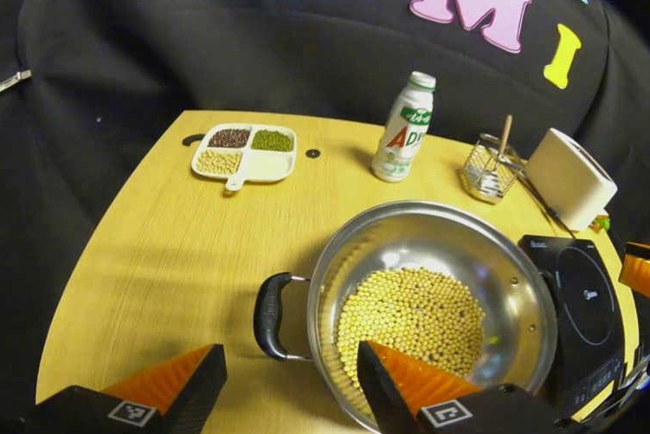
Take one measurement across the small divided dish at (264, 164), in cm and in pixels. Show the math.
Physical size ≈ 16.3 cm
Edge pixels: (193, 157), (295, 157)
Apparent size = 295 - 193 = 102 px
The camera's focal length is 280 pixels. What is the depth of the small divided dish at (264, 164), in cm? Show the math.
Depth = focal length * physical size / apparent size = 280 * 16.3 / 102 = 44.7 cm
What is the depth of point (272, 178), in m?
0.391
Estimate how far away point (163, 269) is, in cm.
28.7
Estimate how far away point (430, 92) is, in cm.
31.3
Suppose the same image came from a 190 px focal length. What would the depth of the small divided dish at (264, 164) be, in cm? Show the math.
Depth = focal length * physical size / apparent size = 190 * 16.3 / 102 = 30.4 cm
